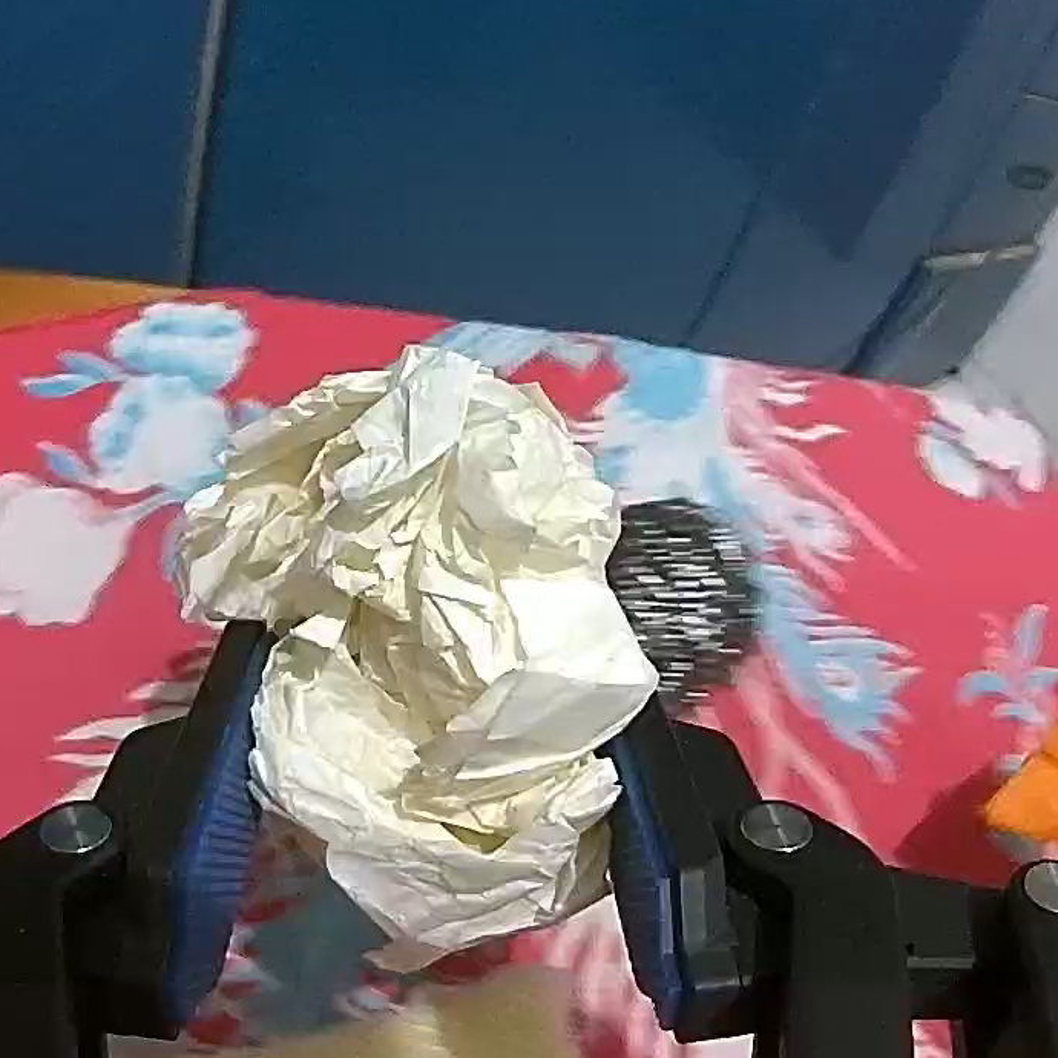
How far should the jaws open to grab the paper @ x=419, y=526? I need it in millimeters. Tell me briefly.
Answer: About 41 mm across.
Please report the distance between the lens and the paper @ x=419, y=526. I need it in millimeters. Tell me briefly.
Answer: About 99 mm.
